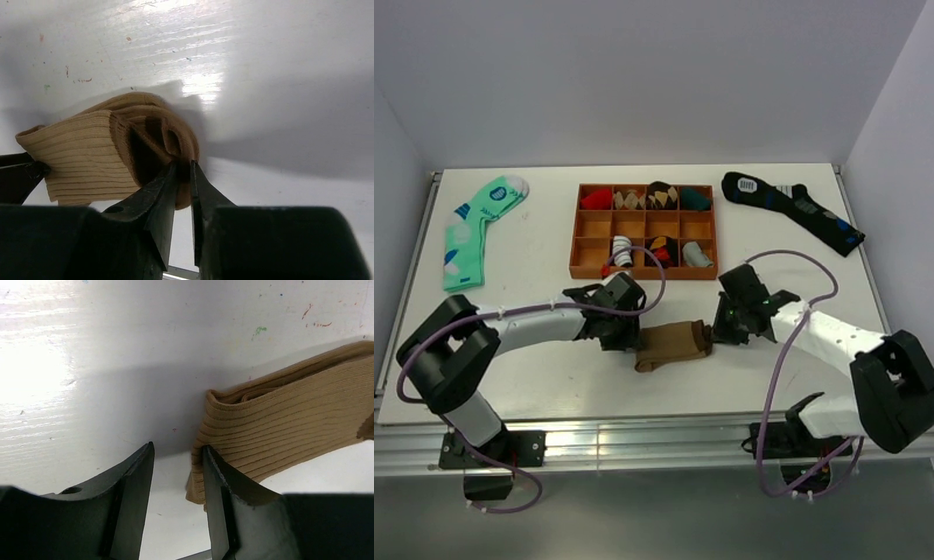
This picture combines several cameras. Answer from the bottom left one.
Prompt: Give the lateral move that would center the gripper on the ribbed socks at pixel <280, 414>.
(A) left by 6.8 cm (B) right by 6.8 cm
Response: (B)

Prompt: How far to go forward till I'm level with the ribbed socks at pixel <280, 414>?
(A) 1.9 cm (B) 3.1 cm
Response: (A)

